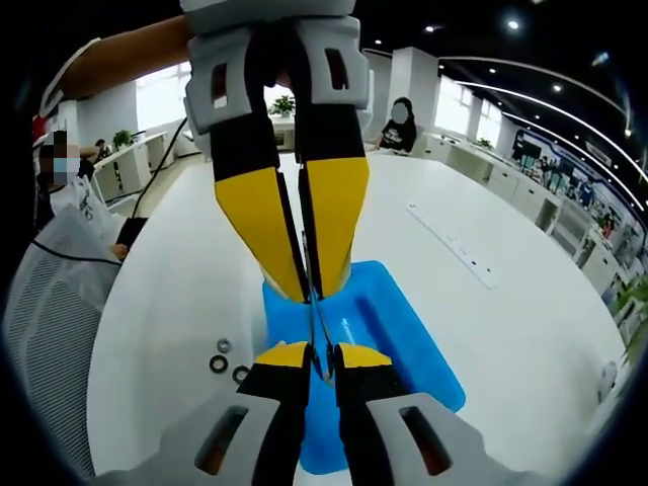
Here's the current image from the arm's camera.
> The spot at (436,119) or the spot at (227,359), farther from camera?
The spot at (436,119) is more distant.
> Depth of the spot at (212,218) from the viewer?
About 365 mm.
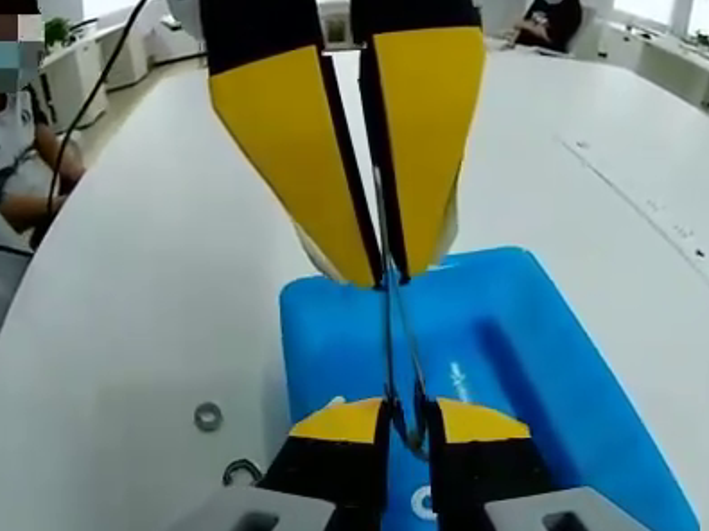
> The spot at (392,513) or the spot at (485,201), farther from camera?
The spot at (485,201) is more distant.
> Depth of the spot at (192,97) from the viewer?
About 526 mm.
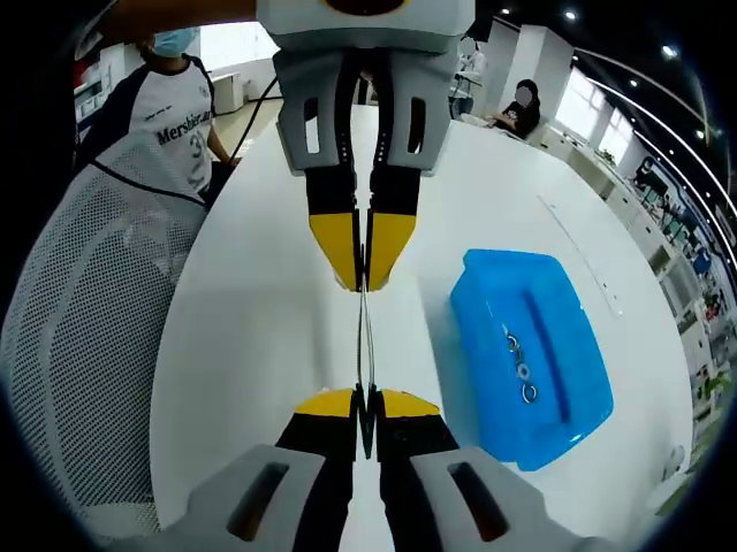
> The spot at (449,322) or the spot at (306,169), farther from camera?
The spot at (449,322) is more distant.
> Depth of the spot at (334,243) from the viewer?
About 115 mm.
